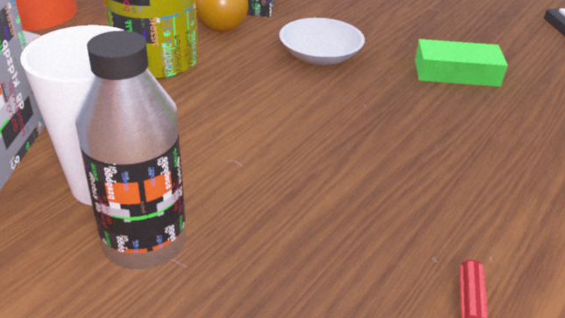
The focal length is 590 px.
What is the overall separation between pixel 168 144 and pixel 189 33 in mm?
237

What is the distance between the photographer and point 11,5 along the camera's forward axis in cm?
41.2

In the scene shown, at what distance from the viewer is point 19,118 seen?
0.437 m

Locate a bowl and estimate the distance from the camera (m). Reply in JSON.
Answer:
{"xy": [321, 40], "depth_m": 0.616}

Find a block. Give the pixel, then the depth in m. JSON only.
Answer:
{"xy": [460, 63], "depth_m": 0.555}

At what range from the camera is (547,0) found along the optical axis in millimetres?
739

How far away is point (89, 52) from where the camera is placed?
295 mm

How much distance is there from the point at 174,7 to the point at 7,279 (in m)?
0.265

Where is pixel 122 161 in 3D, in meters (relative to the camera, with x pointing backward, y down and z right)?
(-0.314, 0.001, -0.086)

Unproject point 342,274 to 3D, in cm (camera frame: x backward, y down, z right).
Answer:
(-37.3, 7.3, 3.8)

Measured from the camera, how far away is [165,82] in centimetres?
54.5

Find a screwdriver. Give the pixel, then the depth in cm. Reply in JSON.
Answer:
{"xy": [474, 314], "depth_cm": 33.5}

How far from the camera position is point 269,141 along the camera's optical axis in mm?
480

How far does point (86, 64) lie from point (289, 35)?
25.1 centimetres

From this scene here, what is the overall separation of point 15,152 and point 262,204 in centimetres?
18.9

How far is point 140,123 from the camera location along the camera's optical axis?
30.8 centimetres

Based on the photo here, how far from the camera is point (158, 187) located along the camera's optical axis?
33.5 centimetres
